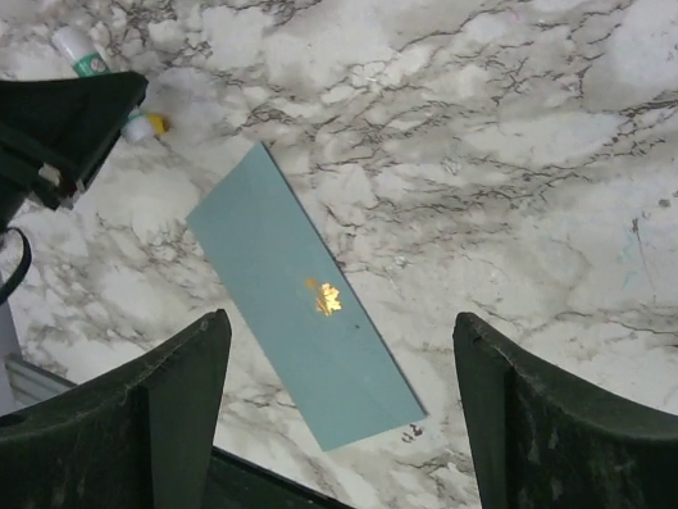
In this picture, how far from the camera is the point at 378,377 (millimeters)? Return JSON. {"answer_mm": 349}
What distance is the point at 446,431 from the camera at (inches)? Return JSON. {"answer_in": 13.1}
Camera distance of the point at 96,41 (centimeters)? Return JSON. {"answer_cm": 42.8}
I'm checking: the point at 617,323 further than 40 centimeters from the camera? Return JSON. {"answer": false}
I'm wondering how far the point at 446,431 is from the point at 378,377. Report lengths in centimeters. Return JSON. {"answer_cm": 5.8}
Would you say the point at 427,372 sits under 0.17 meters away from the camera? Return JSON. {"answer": false}
